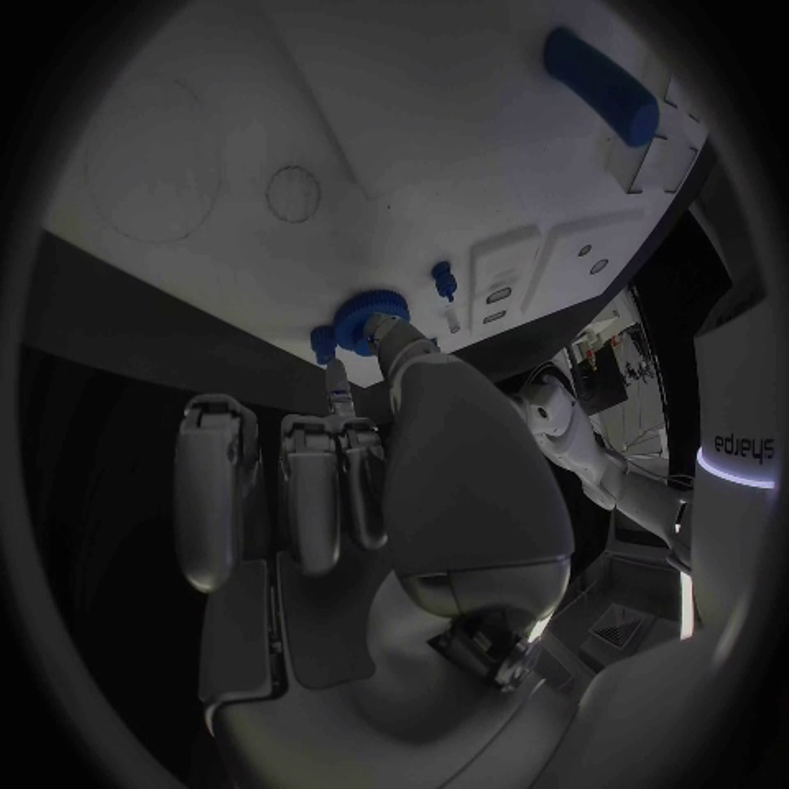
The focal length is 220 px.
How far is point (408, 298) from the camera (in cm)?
16.5
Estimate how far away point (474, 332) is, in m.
0.23
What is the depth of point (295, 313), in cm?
14.2
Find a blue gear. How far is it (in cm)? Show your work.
Location: (349, 321)
Endpoints: (339, 345), (396, 292)
Size in the image = sqrt((396 - 339)^2 + (345 - 292)^2) = 78 px
Physical size ≈ 5.3 cm
Depth = focal length * physical size / size in the image = 220 * 5.3 / 78 = 14.9 cm
